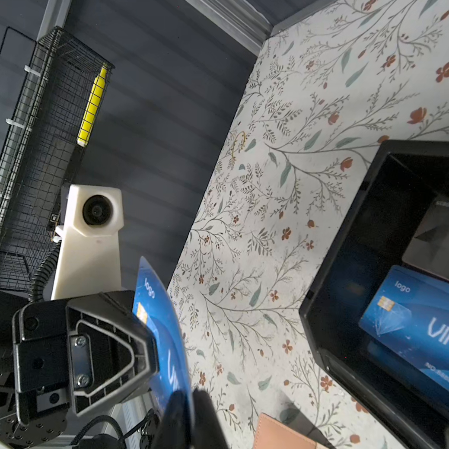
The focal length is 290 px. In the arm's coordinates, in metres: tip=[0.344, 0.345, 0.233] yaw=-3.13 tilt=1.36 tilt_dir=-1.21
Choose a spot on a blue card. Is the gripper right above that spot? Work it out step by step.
Blue card: at (443, 326)
Going straight down, the gripper lands at: (442, 444)
Error right in the picture ≈ 0.024 m
Error up in the picture ≈ 0.064 m
Picture right, in the arm's axes = (cos(yaw), sin(yaw)) = (cos(-3.13), sin(-3.13)) = (-1.000, -0.012)
Picture up, in the arm's axes = (-sin(yaw), cos(yaw)) = (0.012, -1.000)
Move = error right * picture right + error up * picture up = 0.024 * (-1.000, -0.012) + 0.064 * (0.012, -1.000) = (-0.023, -0.064) m
Target = tip + move = (0.344, 0.345) + (-0.023, -0.064) = (0.321, 0.281) m
Length of the move = sqrt((-0.023)^2 + (-0.064)^2) = 0.068 m
Lined up (within 0.02 m)? 0.068 >= 0.02, so no
